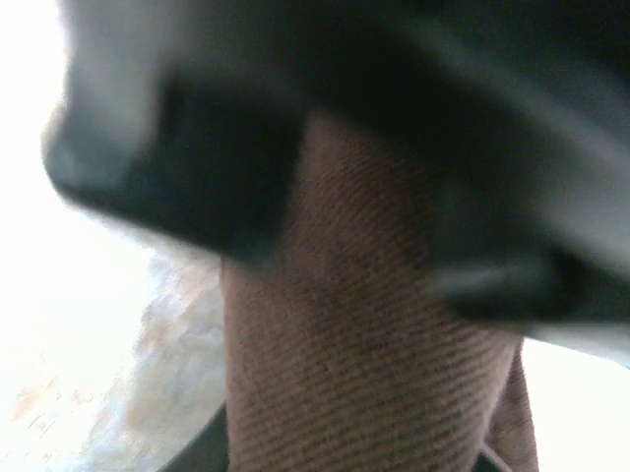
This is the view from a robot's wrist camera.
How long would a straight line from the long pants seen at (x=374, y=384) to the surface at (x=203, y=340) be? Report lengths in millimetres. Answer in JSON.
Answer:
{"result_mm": 89}
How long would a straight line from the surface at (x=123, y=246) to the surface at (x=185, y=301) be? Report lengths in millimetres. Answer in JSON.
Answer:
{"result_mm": 25}
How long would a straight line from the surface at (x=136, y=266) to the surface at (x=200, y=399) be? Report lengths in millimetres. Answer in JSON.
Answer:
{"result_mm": 46}
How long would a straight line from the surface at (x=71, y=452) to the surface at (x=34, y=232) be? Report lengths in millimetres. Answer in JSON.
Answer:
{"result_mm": 59}
